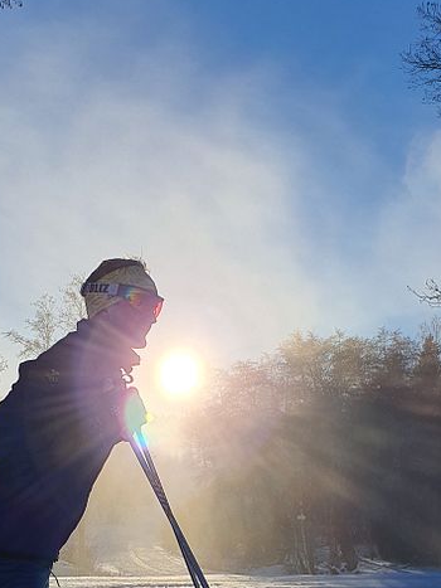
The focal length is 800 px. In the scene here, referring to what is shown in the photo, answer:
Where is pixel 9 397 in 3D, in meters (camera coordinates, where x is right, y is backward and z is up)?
(-0.69, -2.54, -0.34)

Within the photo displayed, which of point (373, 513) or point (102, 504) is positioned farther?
point (102, 504)

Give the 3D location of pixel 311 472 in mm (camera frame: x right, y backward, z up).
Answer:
(4243, -36881, -8375)

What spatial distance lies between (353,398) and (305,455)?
380cm

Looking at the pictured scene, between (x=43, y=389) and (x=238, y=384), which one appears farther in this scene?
(x=238, y=384)

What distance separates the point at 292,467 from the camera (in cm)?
3724

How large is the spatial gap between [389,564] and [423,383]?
29.1 ft

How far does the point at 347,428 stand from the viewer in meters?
37.8

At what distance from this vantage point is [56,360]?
2521mm

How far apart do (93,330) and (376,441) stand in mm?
36516

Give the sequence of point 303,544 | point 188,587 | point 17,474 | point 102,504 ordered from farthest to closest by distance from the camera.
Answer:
point 102,504
point 303,544
point 188,587
point 17,474

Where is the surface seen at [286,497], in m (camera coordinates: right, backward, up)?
(3.12, -37.14, -9.66)

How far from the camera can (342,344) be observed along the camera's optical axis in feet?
140

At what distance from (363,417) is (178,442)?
30.4 ft

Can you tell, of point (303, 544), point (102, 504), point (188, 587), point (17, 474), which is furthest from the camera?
point (102, 504)

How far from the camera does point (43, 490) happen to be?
241 cm

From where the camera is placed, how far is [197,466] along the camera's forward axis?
3968 centimetres

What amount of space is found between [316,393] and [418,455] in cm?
558

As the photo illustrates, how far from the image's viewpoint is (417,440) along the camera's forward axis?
38058 mm

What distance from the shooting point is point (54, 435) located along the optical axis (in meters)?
2.43

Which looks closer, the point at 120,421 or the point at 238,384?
the point at 120,421

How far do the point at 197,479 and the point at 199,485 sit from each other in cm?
73

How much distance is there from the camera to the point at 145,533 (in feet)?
160
